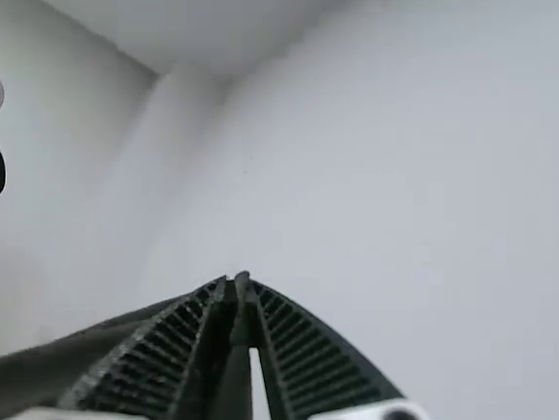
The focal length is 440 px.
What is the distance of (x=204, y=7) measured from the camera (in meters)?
1.077

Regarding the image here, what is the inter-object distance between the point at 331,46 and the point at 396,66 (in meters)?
0.230

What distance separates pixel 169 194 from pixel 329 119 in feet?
2.160

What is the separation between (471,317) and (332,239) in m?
0.238

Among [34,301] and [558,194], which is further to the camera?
[34,301]

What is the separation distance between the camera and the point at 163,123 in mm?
1314

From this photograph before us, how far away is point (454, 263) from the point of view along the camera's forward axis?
1.487 feet

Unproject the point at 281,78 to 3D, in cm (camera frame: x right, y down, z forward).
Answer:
(0.5, -29.3, 98.6)

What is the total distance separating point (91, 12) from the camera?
3.954ft

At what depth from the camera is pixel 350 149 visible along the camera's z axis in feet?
2.219

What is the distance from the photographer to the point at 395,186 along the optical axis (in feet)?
1.860

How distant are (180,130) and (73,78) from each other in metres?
0.341

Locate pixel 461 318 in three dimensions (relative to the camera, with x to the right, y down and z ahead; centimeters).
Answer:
(17.1, 10.2, 42.3)

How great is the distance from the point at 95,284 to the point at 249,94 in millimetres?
649

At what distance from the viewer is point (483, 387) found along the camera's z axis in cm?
38.1

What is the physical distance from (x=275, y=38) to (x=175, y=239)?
555 millimetres

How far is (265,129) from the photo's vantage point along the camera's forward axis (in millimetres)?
948

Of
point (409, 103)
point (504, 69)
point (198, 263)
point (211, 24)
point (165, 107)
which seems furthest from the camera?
point (165, 107)

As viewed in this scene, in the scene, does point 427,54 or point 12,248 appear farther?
point 12,248

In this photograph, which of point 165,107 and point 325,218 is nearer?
point 325,218

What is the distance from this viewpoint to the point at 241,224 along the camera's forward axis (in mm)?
855

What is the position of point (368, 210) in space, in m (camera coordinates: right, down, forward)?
(0.118, 0.000, 0.588)

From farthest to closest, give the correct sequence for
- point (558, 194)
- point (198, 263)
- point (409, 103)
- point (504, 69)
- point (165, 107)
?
1. point (165, 107)
2. point (198, 263)
3. point (409, 103)
4. point (504, 69)
5. point (558, 194)
